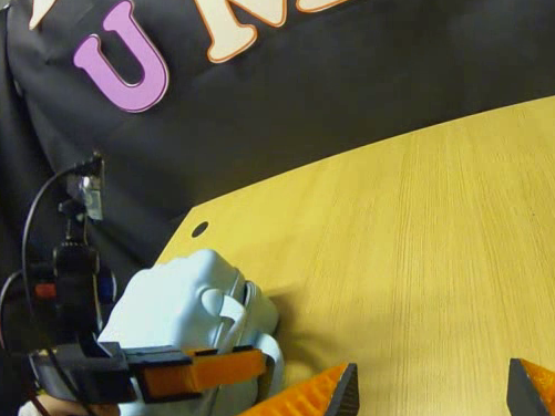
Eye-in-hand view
<question>Nearer to camera: the surface at <136, 234>, or the surface at <430, 74>? Answer in a sentence.</question>
<answer>Of the surface at <136, 234> and the surface at <430, 74>, the one in front from the camera's view is the surface at <430, 74>.</answer>
<question>Please report the distance between the lens and the surface at <433, 251>. (in cm) Answer in a sentence.</question>
<answer>The z-distance from the camera to the surface at <433, 251> is 42.7 centimetres.</answer>
<question>Give me the range from the camera to the surface at <287, 232>. (in cm) Answer in a sentence.</question>
<answer>From where the picture was taken, the surface at <287, 232> is about 67.3 centimetres away.</answer>
